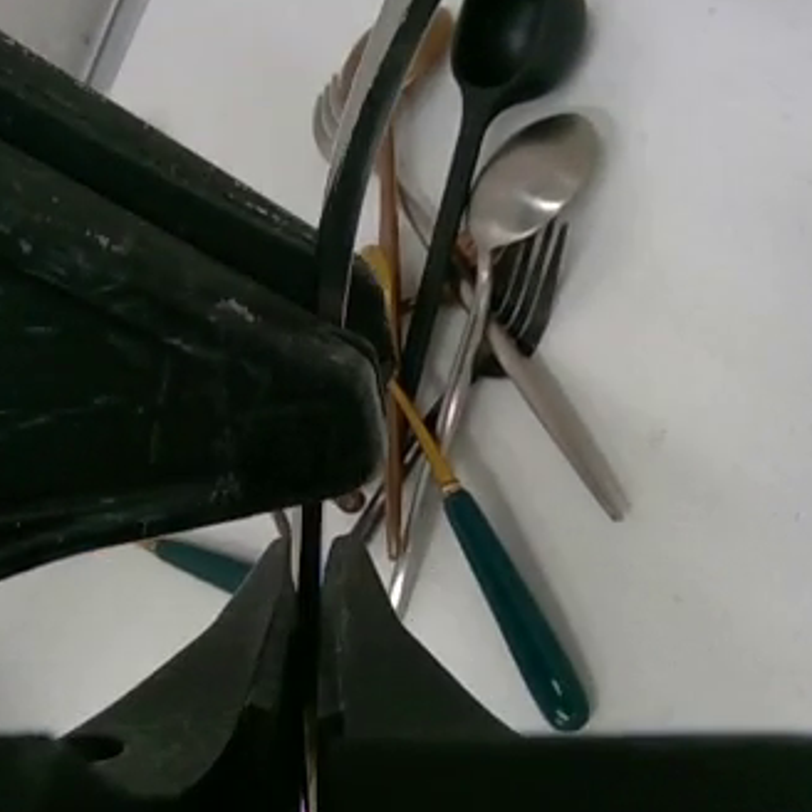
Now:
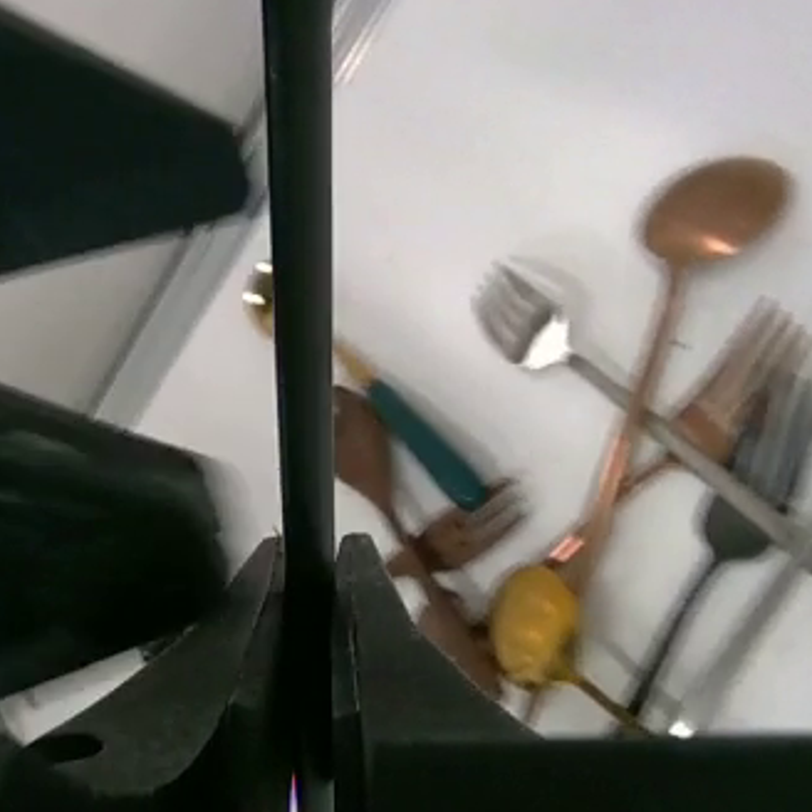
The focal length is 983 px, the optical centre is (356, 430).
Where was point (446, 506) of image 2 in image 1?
hidden
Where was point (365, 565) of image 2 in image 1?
on the gripper
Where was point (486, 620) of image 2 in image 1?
hidden
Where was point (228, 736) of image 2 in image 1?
on the gripper
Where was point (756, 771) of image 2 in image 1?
on the gripper
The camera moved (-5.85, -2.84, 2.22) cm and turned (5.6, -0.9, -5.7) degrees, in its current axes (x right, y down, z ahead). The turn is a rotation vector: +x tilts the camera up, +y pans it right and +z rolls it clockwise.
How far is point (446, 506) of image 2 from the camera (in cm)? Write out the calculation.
Match in image 1: hidden, so can't triangulate
Estimated depth ≈ 38.4 cm
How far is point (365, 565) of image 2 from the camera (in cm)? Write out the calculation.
Match in image 1: it moves with the camera, so can't triangulate
Estimated depth ≈ 12.8 cm
